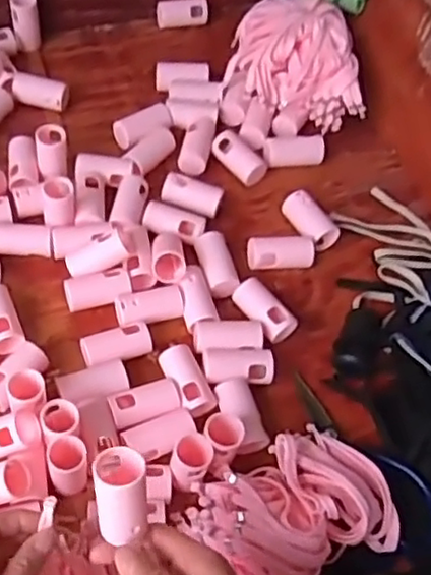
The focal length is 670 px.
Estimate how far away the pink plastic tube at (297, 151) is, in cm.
74.6
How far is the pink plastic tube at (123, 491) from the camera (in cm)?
41.2
